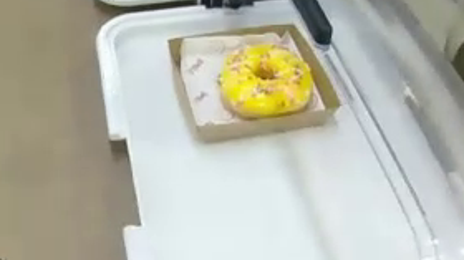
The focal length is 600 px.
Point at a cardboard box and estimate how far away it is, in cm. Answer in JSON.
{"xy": [211, 133], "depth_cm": 55.8}
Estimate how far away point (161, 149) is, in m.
0.559
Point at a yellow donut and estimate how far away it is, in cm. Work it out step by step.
Pixel: (265, 83)
Edges: (219, 81), (312, 81)
Size in the image = 312 - 219 = 93 px
Actual size ≈ 9.2 cm
Distance from the camera = focal length × actual size / size in the image = 600 × 9.2 / 93 = 59.4 cm
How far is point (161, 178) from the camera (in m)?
0.536
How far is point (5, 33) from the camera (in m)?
0.695
